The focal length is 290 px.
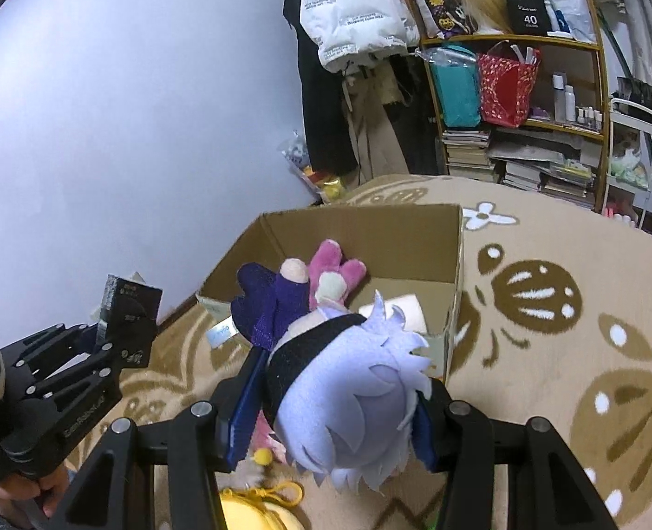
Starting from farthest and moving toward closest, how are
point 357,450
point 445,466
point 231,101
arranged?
1. point 231,101
2. point 357,450
3. point 445,466

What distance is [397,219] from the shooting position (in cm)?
28.3

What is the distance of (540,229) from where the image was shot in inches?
13.08

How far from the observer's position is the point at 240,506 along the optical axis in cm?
15.6

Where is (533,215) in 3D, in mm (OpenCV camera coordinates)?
(329, -84, 364)

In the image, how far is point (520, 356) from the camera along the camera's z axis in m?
0.220

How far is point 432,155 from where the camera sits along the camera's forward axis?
1.107 meters

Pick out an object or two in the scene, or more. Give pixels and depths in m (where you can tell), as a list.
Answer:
- plush doll (355, 390): 0.085 m
- yellow plush keychain (257, 525)
- patterned beige rug (563, 343): 0.206 m

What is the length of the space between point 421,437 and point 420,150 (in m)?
1.241

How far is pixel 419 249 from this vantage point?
0.297 meters

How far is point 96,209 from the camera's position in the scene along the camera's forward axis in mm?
800

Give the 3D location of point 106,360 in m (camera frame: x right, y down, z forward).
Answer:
(-0.125, 0.052, 0.121)

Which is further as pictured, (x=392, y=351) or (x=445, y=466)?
(x=392, y=351)

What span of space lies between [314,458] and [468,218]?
423mm

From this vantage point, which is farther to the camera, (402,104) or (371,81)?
(402,104)

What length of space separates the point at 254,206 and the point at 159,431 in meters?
1.250

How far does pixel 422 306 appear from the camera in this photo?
30.5cm

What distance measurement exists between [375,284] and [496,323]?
15.5 cm
